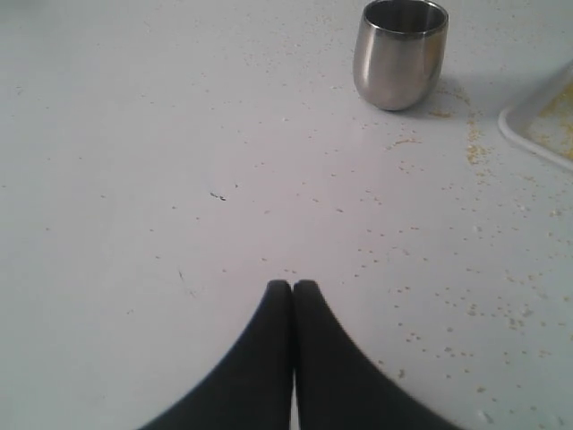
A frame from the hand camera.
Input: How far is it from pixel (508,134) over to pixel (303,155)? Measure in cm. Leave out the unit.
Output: 16.4
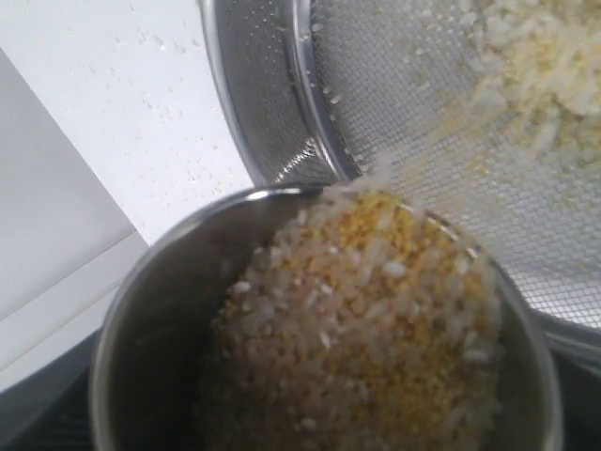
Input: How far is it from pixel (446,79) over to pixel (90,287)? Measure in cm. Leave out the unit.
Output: 83.7
